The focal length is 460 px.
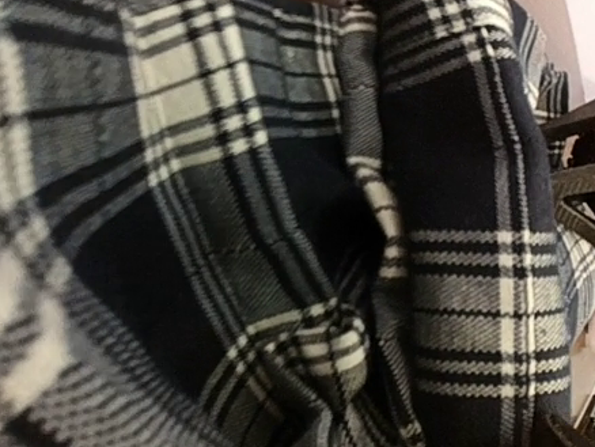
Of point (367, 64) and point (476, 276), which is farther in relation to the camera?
point (367, 64)

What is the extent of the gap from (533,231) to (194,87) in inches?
3.16

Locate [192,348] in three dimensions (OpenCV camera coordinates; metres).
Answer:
(-0.023, 0.027, 0.095)

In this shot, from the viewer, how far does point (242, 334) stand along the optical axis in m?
0.104

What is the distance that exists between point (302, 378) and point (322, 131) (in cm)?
6.4

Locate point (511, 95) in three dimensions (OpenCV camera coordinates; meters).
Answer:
(0.051, -0.031, 0.098)

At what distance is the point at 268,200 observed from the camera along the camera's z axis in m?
0.098

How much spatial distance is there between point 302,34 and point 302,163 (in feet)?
0.131

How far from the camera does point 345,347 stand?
4.06 inches

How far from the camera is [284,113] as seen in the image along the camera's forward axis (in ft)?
0.354

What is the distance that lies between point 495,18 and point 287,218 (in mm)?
74

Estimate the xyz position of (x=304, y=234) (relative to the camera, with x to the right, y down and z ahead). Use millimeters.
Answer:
(2, 2, 103)

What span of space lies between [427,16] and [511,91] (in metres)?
0.030

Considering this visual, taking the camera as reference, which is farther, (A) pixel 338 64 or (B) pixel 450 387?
(A) pixel 338 64

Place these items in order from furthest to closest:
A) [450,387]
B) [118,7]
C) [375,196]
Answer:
[375,196] > [450,387] > [118,7]

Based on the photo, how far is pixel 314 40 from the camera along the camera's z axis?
123mm

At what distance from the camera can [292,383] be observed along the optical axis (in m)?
0.104

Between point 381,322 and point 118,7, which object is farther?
point 381,322

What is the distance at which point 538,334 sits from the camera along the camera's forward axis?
0.294 feet

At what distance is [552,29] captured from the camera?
0.475m

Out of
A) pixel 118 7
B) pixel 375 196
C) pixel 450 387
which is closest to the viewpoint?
pixel 118 7

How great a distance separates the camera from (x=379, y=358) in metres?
0.106

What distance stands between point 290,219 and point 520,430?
71 millimetres
